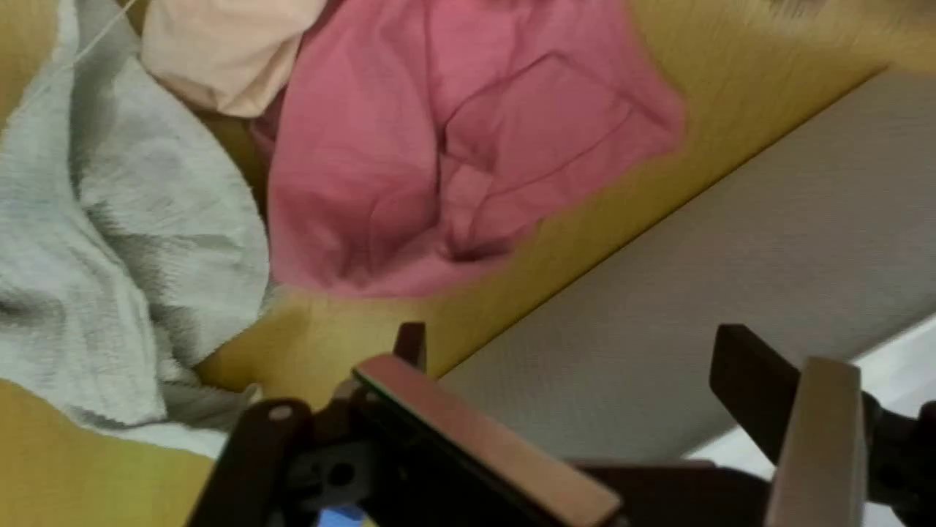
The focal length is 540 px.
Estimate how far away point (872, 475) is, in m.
0.08
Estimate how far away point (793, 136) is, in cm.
29.5
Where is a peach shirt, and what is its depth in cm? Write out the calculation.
Position in the image: (227, 51)
Endpoints: (141, 59), (294, 59)
Apparent size = 294 - 141 = 153 px
Actual size ≈ 6.9 cm
Distance from the camera = focal length · actual size / apparent size = 540 · 6.9 / 153 = 24.4 cm
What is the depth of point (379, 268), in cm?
28.2
